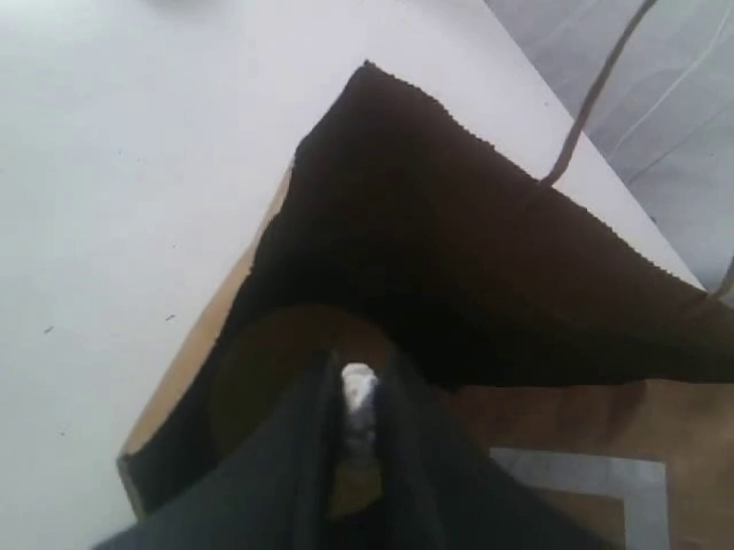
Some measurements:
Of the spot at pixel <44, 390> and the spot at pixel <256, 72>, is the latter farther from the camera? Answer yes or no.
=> yes
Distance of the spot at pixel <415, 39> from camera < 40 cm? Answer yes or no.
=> no
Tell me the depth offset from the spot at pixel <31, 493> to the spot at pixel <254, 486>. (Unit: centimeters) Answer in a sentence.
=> That's about -27.3 cm.
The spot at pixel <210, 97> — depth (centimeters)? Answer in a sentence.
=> That's 51.9 cm.
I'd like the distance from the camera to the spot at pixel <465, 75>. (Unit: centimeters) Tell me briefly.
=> 61.8 cm, roughly.
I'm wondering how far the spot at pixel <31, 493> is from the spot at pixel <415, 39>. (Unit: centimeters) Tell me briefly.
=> Just about 54.0 cm.
